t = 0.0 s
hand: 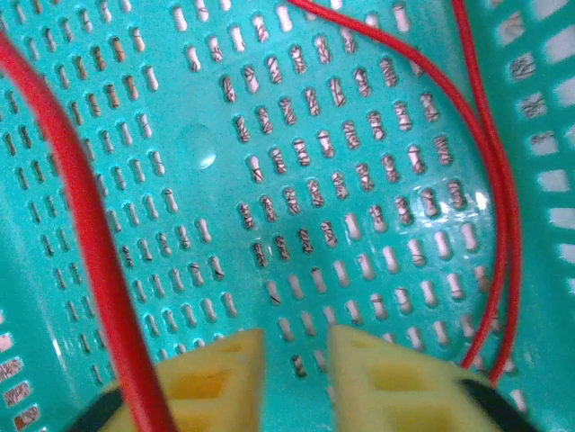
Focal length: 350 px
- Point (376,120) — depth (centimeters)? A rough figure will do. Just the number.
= 12
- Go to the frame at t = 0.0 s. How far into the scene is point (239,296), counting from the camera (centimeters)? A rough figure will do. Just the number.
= 14
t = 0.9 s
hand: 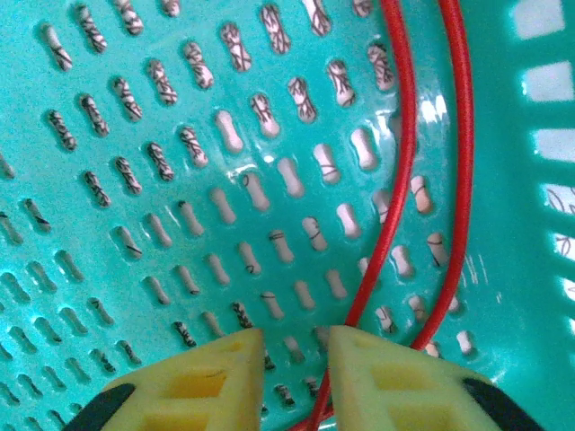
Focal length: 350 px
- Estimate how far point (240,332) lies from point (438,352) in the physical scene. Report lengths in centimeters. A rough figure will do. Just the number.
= 6
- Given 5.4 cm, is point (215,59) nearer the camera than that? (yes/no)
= no
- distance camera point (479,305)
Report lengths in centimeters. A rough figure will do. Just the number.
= 9
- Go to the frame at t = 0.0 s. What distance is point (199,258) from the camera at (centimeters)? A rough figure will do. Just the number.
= 14
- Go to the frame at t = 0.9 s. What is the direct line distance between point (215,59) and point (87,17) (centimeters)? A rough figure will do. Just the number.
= 3
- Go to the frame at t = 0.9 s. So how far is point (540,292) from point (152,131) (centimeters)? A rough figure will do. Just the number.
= 10
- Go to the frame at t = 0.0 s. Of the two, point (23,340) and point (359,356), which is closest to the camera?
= point (359,356)
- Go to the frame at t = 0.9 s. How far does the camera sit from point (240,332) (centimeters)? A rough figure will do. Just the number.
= 9
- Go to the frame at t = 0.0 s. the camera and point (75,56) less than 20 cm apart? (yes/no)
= yes
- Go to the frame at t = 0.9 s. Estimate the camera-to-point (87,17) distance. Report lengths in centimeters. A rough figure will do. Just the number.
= 7
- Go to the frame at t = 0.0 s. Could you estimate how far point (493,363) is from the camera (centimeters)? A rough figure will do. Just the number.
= 12
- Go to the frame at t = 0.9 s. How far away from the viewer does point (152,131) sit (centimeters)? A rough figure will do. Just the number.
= 8
